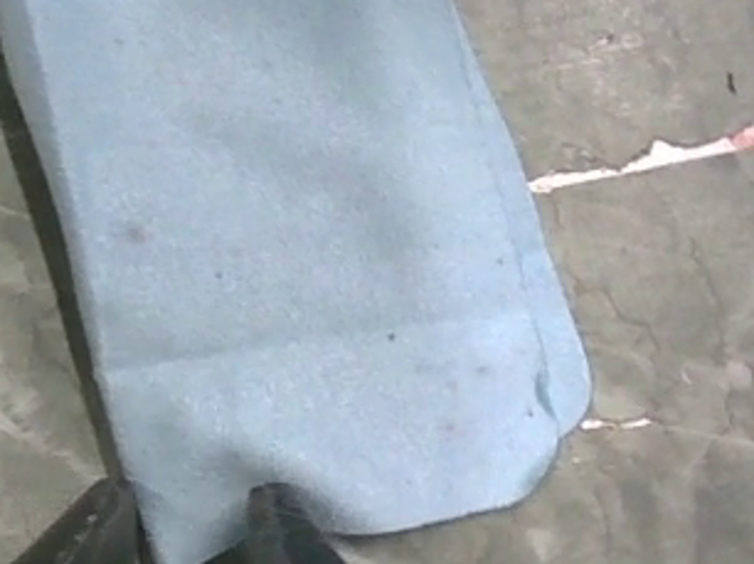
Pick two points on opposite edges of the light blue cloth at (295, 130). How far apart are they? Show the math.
Actual size: about 6.5 cm
Edge pixels: (55, 199), (482, 77)
Size in pixels = sqrt((482 - 55)^2 + (199 - 77)^2) = 444 px
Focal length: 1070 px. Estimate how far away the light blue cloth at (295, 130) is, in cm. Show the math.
Distance from the camera = focal length * actual size / size in pixels = 1070 * 6.5 / 444 = 15.7 cm
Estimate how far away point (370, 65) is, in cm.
15.8
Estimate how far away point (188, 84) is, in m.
0.159
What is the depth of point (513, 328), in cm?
15.3
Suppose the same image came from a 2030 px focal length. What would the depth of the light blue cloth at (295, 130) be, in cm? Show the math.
Distance from the camera = focal length * actual size / size in pixels = 2030 * 6.5 / 444 = 29.7 cm
